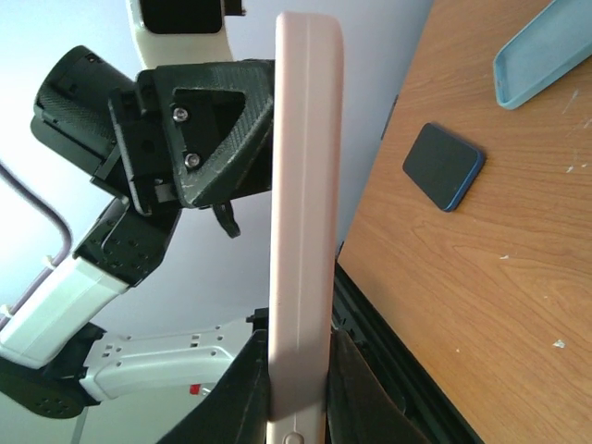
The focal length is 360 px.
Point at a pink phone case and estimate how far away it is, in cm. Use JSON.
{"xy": [301, 231], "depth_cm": 6.1}
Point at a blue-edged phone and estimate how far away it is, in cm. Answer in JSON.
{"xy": [444, 166], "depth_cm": 40.7}
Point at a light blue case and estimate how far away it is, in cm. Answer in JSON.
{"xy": [546, 51], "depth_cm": 31.9}
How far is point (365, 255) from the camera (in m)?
0.56
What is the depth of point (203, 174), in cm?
15.8
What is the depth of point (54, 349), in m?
0.36
